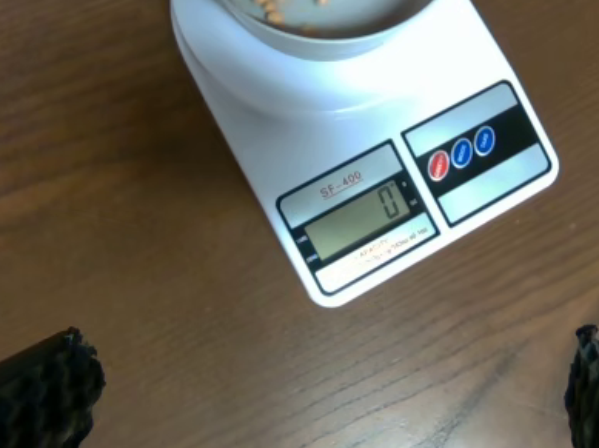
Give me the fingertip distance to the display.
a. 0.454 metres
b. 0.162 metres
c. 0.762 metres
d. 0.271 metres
b
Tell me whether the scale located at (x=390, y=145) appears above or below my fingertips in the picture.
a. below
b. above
b
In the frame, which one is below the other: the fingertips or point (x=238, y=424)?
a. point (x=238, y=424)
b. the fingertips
a
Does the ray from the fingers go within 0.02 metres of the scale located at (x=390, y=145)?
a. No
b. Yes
a
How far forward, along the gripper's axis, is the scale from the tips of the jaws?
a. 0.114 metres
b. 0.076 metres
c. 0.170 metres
c
